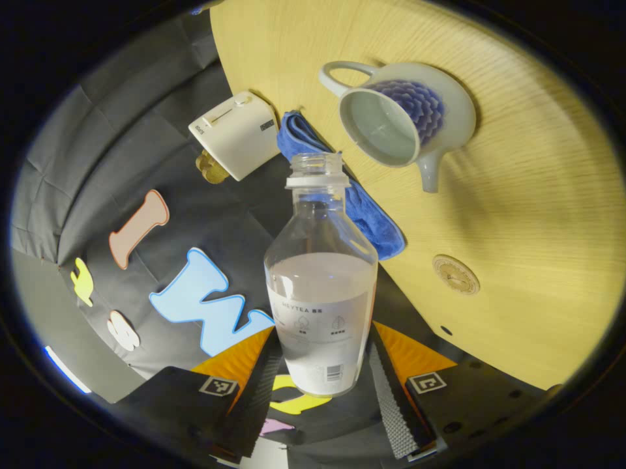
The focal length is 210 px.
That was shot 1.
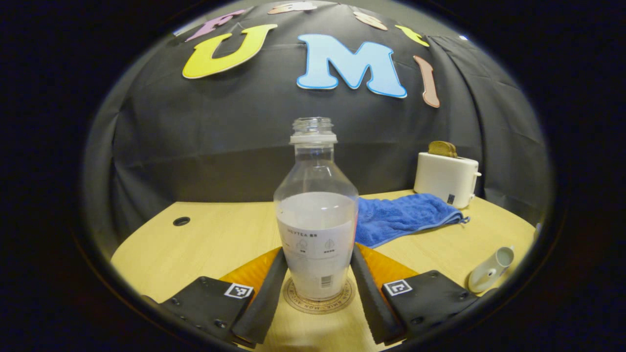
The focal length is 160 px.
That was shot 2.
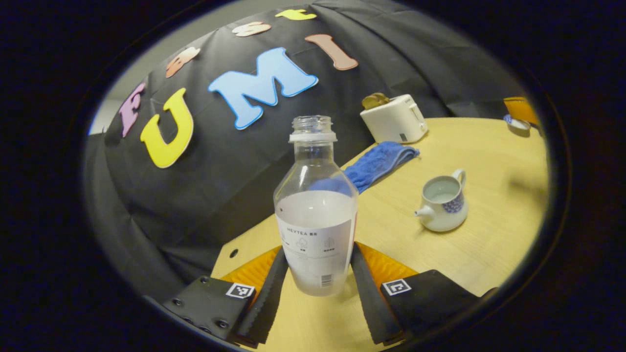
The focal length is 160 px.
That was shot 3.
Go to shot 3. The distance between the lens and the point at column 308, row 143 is 0.095 m.
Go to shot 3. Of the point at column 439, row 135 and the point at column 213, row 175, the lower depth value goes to the point at column 439, row 135.
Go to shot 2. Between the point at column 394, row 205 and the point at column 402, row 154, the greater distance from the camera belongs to the point at column 402, row 154.
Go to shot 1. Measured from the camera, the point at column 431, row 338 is 0.646 m away.
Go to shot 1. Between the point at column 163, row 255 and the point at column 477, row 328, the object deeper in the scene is the point at column 163, row 255.
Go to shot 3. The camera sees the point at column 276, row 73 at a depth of 0.463 m.
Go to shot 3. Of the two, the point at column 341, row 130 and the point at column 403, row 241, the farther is the point at column 341, row 130.
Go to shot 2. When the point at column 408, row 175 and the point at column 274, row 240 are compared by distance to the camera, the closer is the point at column 274, row 240.
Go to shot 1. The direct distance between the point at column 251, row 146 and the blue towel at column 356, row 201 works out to 0.263 m.
